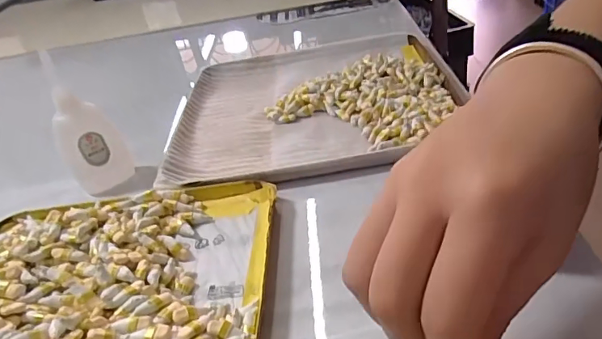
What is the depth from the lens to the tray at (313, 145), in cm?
42.2
